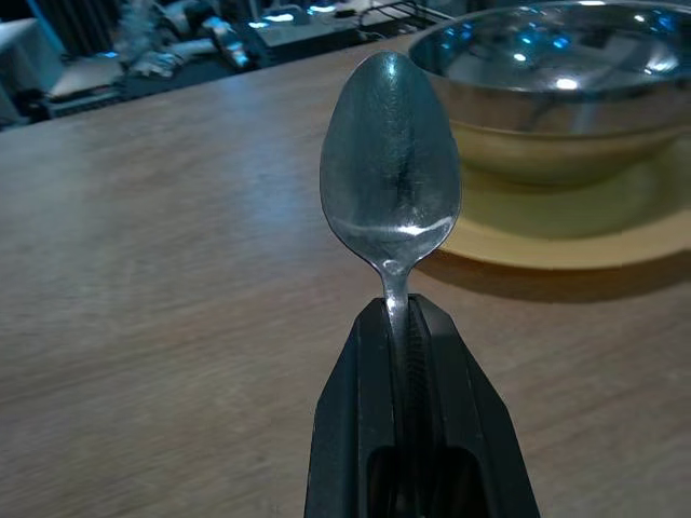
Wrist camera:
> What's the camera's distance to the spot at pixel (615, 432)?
It's about 14.8 centimeters away.
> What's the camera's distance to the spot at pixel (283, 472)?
It's about 15.3 centimeters away.
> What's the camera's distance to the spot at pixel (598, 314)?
It's about 18.5 centimeters away.
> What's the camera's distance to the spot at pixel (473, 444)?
It's about 6.6 centimeters away.
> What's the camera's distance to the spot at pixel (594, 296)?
It's about 19.3 centimeters away.
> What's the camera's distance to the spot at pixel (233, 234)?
It's about 26.9 centimeters away.
